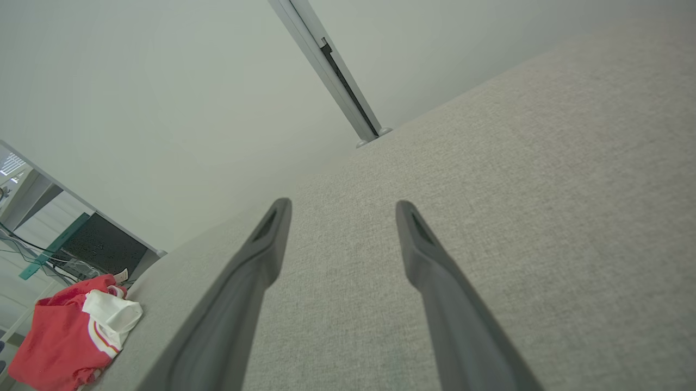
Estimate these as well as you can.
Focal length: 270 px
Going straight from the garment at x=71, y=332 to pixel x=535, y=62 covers 30.2 inches.
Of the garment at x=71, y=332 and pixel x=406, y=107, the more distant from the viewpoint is pixel x=406, y=107.
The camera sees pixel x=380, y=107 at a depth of 25.7 inches.
